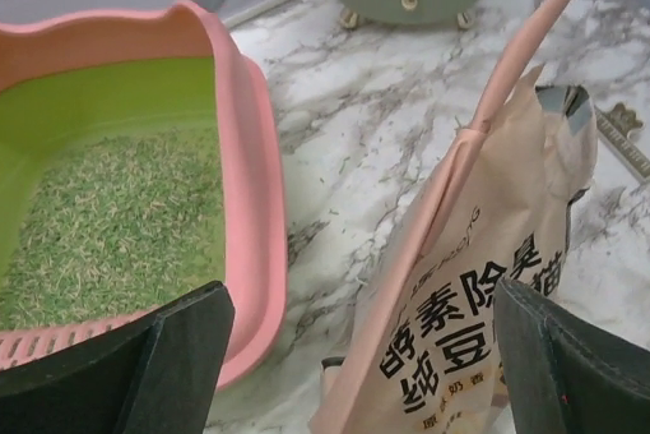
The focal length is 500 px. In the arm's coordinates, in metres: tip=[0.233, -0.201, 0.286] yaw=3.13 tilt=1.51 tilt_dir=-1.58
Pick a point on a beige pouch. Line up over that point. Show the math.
Beige pouch: pixel (416, 391)
Where the gripper would land: (368, 385)
Offset right in the picture ≈ 0.022 m
Offset up in the picture ≈ 0.002 m
Picture right, in the arm's axes = (cos(yaw), sin(yaw)) = (cos(3.13), sin(3.13)) = (-1.000, 0.012)
Picture up, in the arm's axes = (-sin(yaw), cos(yaw)) = (-0.012, -1.000)
Move = offset right · picture right + offset up · picture up = 0.022 · (-1.000, 0.012) + 0.002 · (-0.012, -1.000) = (-0.022, -0.002) m
Target = tip + move = (0.233, -0.201) + (-0.022, -0.002) = (0.211, -0.203) m
Length of the move = √((-0.022)² + (-0.002)²) = 0.022 m
Lined up before moving (within 0.02 m)? 0.022 ≥ 0.02, so no
